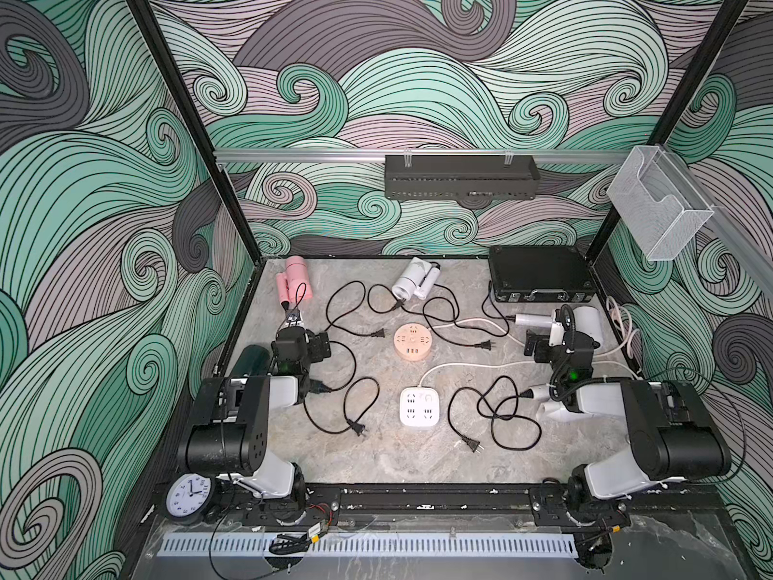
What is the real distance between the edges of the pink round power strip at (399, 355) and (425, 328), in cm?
10.9
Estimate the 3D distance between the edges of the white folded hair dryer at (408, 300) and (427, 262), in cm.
15.7
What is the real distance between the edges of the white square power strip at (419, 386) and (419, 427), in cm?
9.6
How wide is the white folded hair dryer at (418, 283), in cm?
12.2
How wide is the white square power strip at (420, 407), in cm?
10.1
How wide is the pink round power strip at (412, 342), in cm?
10.7
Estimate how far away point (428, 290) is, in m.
1.107
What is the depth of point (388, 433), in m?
0.854
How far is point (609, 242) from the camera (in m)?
1.169
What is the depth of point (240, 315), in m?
1.134
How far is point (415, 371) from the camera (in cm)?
96.0
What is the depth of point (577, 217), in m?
1.173
